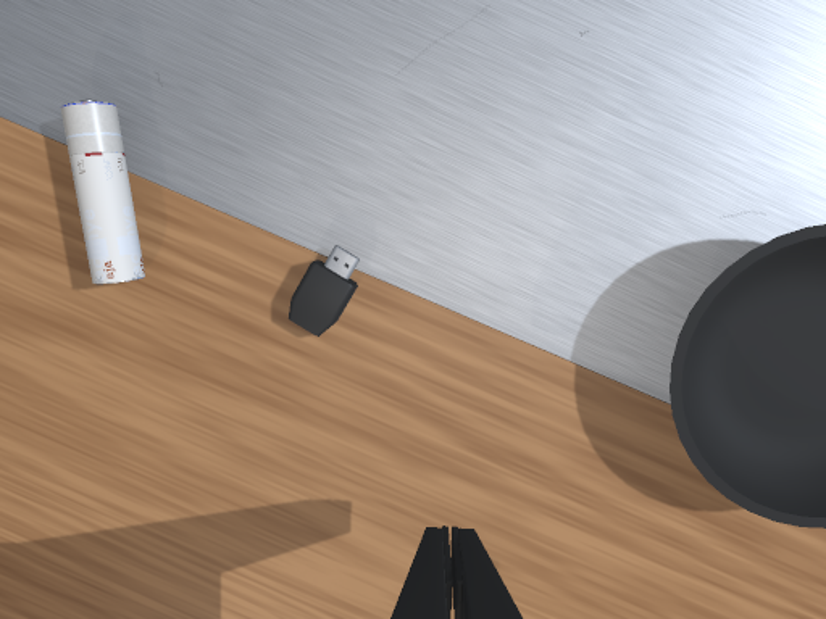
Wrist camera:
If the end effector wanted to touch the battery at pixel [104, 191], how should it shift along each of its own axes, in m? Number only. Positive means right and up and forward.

-0.10, +0.09, +0.02

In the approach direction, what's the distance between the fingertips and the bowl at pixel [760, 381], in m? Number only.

0.02

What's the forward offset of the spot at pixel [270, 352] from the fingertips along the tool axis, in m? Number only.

0.04

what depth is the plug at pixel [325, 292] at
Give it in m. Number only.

0.18

